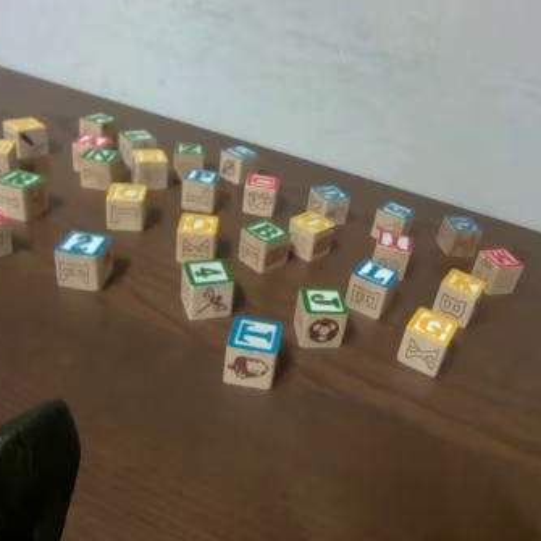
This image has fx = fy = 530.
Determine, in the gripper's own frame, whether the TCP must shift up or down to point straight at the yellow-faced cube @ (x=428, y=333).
Down

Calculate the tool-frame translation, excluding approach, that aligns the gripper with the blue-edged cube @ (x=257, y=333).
Left by 0.047 m, down by 0.109 m

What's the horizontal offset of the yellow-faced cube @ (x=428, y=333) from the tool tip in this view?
Right by 0.064 m

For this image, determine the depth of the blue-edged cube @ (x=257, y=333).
0.321 m

